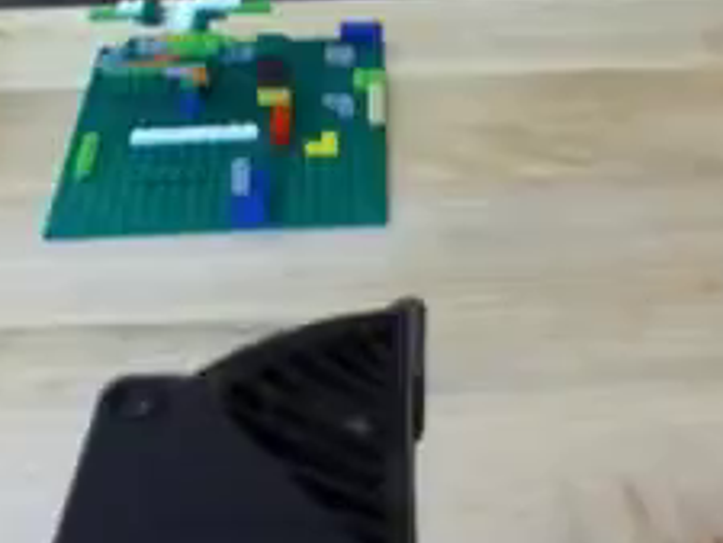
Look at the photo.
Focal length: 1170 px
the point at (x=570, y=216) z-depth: 21 in
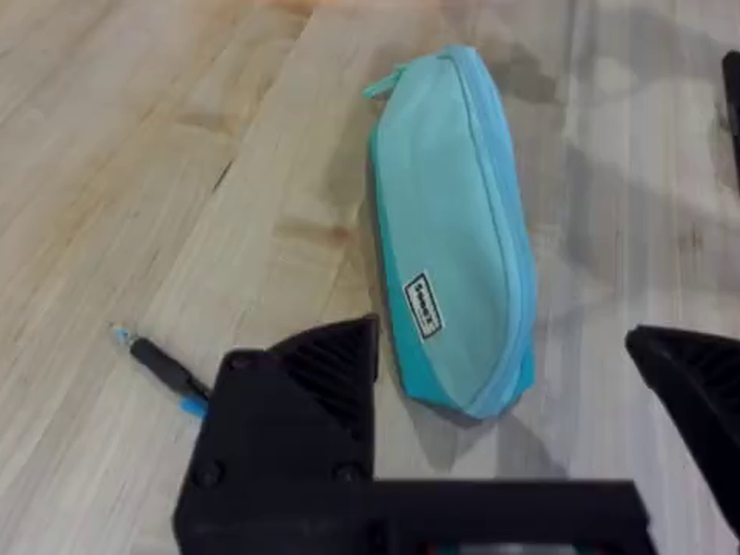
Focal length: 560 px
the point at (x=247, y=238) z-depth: 14 in
